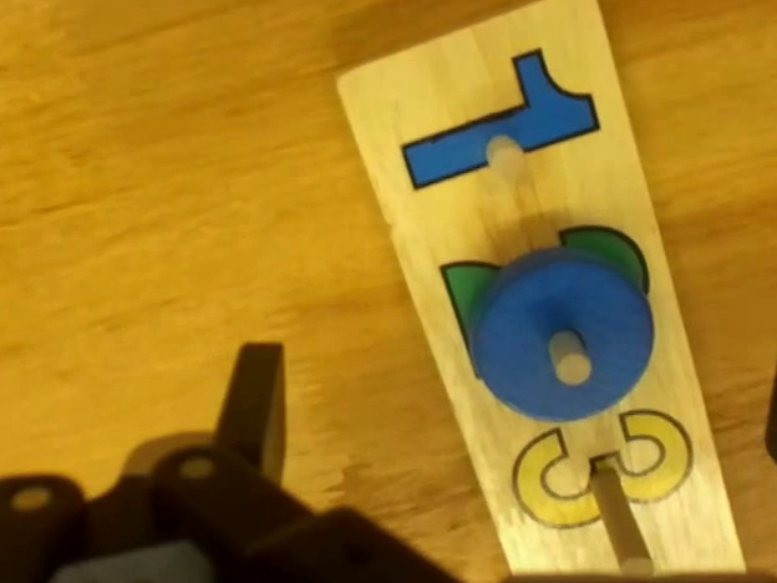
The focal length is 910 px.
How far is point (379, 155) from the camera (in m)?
0.190
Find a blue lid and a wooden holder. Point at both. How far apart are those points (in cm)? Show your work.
Blue lid: pixel (517, 351), depth ≈ 19.0 cm
Wooden holder: pixel (467, 61), depth ≈ 18.2 cm
Difference across the image ≈ 6.0 cm
Depth difference = 19.0 - 18.2 = 0.8 cm
Straight-line distance = √(difference across the image² + depth difference²) = √(6.0² + 0.8²) = 6.1 cm
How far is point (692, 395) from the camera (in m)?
0.206
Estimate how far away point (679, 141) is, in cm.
19.3
